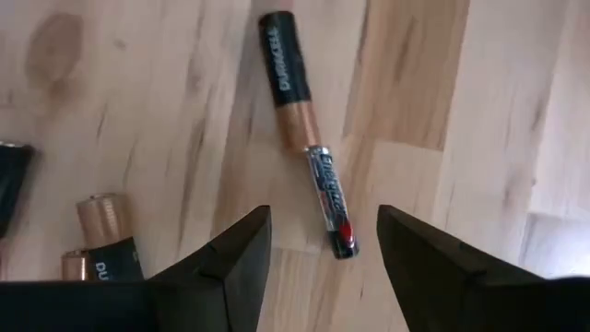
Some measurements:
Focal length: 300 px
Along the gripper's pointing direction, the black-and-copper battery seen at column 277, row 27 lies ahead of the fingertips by 0.9 in.
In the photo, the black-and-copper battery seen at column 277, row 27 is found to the left of the gripper.
